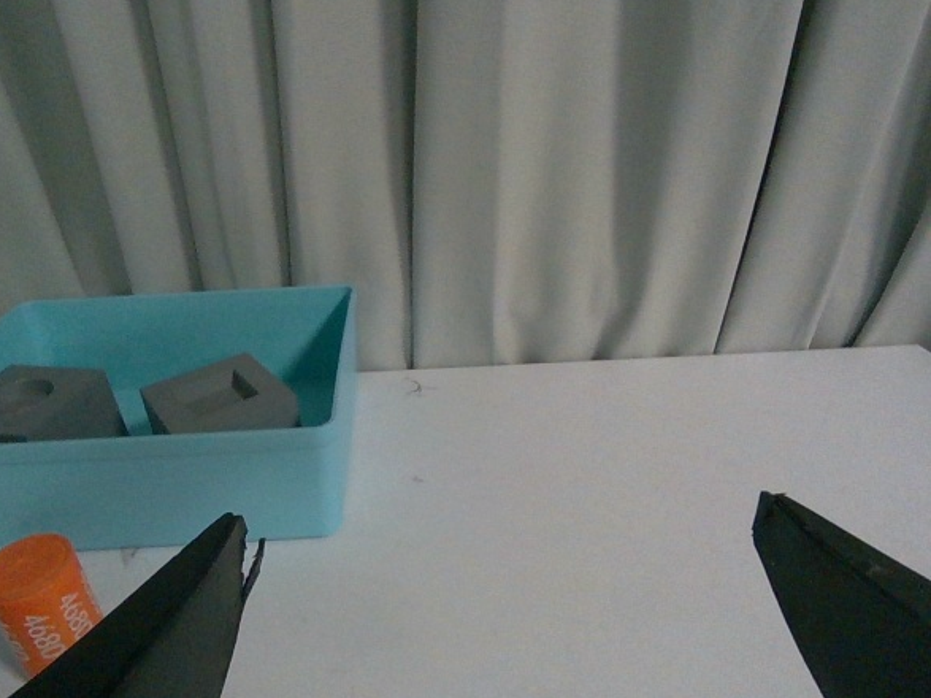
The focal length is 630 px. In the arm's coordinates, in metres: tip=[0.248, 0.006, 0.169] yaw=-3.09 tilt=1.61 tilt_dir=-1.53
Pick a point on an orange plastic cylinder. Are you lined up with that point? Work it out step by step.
Orange plastic cylinder: at (34, 587)
Spot straight below the gripper: below the picture
Gap right in the picture ≈ -0.214 m
Gap up in the picture ≈ 0.157 m
Picture right, in the arm's axes = (cos(yaw), sin(yaw)) = (cos(-3.09), sin(-3.09)) = (-0.999, -0.052)
Picture up, in the arm's axes = (-sin(yaw), cos(yaw)) = (0.052, -0.999)
Move = gap right · picture right + gap up · picture up = -0.214 · (-0.999, -0.052) + 0.157 · (0.052, -0.999) = (0.222, -0.146) m
New position = tip + move = (0.248, 0.006) + (0.222, -0.146) = (0.470, -0.140) m
Distance to move = √(0.222² + (-0.146)²) = 0.266 m
Lined up (within 0.02 m)? 0.266 ≥ 0.02, so no
